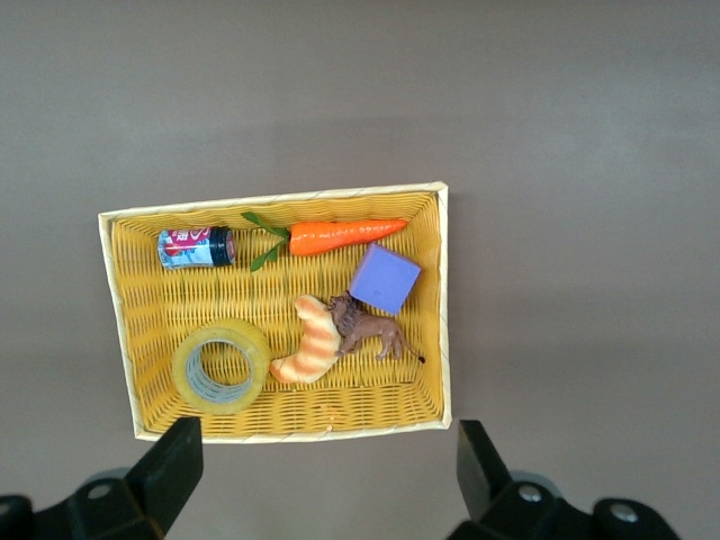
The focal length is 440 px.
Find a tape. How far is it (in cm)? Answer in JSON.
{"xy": [210, 396], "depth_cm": 54.3}
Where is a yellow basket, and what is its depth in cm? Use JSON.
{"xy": [366, 396], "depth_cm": 56.5}
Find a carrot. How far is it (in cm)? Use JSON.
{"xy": [311, 236], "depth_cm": 51.7}
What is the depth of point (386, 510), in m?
0.603
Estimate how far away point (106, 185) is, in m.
0.542
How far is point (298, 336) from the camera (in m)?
0.570
